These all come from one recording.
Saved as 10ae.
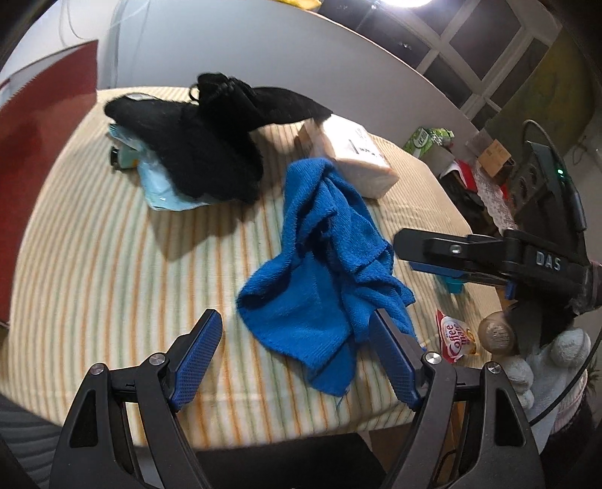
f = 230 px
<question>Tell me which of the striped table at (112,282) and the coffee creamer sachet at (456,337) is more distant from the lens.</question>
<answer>the coffee creamer sachet</answer>
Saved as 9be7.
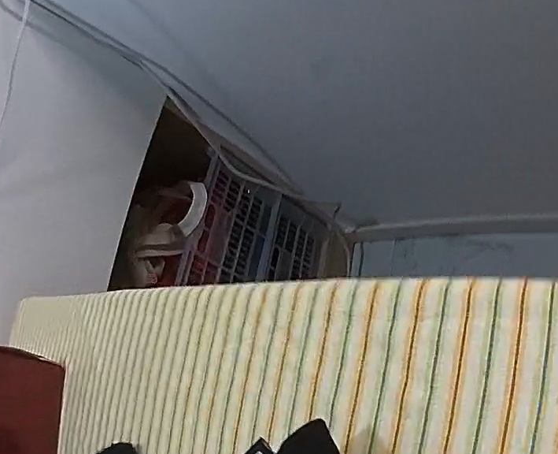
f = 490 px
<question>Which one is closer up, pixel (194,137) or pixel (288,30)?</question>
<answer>pixel (288,30)</answer>
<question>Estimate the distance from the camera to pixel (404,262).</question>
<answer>83.1cm</answer>
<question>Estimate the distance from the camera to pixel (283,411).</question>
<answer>17.4cm</answer>
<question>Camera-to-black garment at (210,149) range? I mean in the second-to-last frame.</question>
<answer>12.9cm</answer>
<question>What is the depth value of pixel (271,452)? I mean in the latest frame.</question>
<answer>16.7cm</answer>
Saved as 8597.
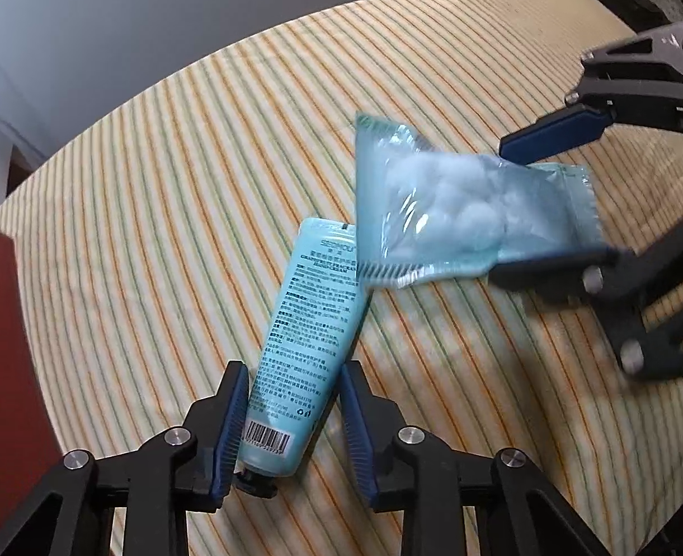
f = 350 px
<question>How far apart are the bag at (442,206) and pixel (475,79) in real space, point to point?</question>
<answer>10.9cm</answer>
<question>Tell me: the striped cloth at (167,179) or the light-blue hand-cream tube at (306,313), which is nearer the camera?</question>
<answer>the light-blue hand-cream tube</answer>
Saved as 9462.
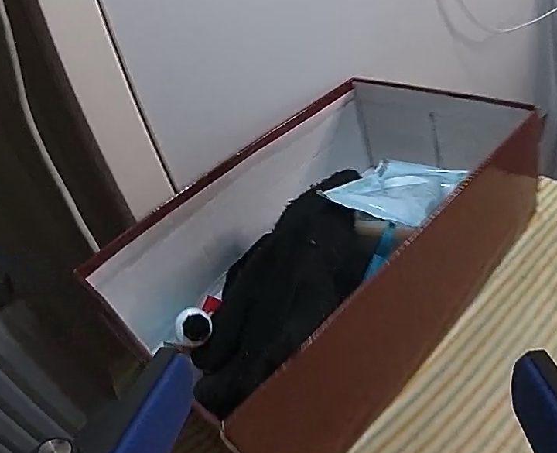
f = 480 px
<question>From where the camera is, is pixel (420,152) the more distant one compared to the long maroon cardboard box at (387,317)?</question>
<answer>yes</answer>
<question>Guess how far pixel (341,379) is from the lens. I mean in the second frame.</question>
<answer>16.3cm</answer>
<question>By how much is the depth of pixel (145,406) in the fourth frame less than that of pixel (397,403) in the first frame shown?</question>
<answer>4.2cm</answer>
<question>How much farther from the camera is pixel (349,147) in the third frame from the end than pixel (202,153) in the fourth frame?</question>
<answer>30.8cm</answer>
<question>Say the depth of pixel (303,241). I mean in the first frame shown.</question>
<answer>14.5cm</answer>
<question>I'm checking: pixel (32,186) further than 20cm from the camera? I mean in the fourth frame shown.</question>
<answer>yes</answer>
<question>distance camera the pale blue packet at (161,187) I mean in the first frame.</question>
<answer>11.1cm</answer>
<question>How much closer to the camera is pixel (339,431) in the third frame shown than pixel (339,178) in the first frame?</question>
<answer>5.9cm</answer>
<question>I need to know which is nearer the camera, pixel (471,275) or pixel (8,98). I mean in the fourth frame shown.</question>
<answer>pixel (471,275)</answer>
